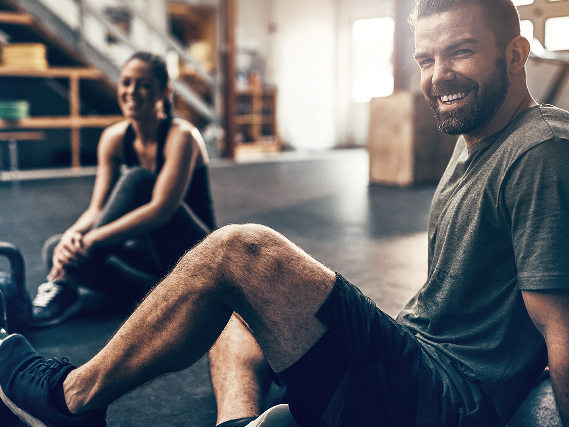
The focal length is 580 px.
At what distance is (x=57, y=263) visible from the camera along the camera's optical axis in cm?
238

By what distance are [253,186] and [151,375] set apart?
18.5 ft

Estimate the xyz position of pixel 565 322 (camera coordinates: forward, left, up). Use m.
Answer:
(0.97, -0.46, -0.18)

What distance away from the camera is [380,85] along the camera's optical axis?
13.3 meters

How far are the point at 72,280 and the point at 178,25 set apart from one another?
1002 cm

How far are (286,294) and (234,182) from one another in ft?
19.9

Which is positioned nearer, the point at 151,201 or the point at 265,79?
the point at 151,201

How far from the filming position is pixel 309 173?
839 cm

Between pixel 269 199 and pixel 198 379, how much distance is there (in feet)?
12.9

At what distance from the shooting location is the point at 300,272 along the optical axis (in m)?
1.09

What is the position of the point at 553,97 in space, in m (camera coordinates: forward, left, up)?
(9.09, -4.09, 1.77)

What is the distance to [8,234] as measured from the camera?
13.1 ft

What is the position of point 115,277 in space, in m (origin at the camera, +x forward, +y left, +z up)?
(2.40, 0.70, -0.26)

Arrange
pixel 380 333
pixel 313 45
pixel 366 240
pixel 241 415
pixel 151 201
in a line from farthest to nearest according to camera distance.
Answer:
pixel 313 45 → pixel 366 240 → pixel 151 201 → pixel 241 415 → pixel 380 333

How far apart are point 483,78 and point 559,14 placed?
33.7ft

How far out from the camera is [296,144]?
1354cm

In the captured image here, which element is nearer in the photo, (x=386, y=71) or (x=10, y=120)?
(x=10, y=120)

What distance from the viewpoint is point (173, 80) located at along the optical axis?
9277mm

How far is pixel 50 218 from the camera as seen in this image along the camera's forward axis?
4642 millimetres

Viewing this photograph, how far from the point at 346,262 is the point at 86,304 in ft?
4.74

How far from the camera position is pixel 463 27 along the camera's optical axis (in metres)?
1.16

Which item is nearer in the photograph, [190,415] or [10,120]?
[190,415]

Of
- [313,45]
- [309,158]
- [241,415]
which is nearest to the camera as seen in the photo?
[241,415]
